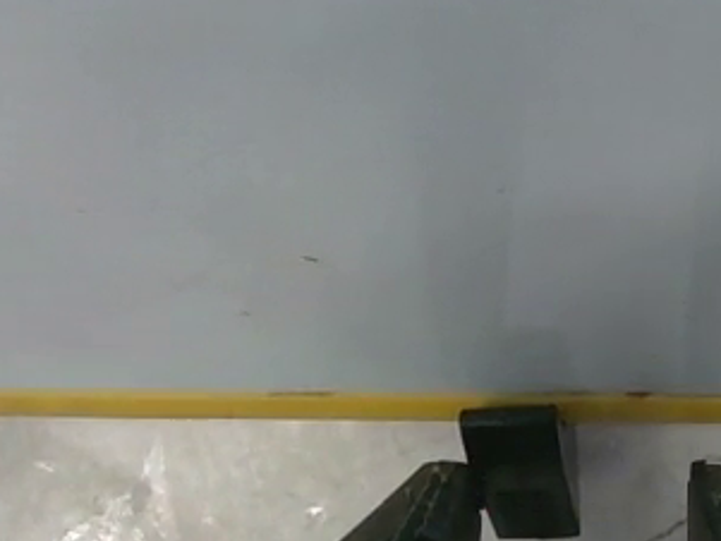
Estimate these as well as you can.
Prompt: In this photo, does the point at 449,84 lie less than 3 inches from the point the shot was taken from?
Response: No.

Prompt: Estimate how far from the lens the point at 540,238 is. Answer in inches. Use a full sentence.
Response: The distance between the lens and the point at 540,238 is 4.4 inches.

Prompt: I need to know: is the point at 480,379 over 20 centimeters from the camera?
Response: No.

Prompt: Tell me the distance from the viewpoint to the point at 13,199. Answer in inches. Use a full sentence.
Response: The distance between the lens and the point at 13,199 is 4.8 inches.

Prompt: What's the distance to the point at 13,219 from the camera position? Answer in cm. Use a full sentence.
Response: The range from the camera to the point at 13,219 is 12.4 centimeters.

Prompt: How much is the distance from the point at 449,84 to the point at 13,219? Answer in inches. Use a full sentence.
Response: The vector from the point at 449,84 to the point at 13,219 has a length of 2.1 inches.

